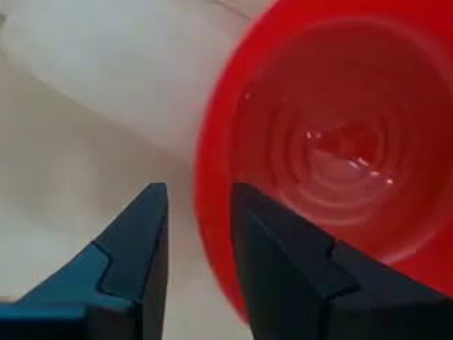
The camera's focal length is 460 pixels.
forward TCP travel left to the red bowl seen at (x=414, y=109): 5.6 cm
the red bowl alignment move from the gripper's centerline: right: 7.6 cm, up: 0.6 cm
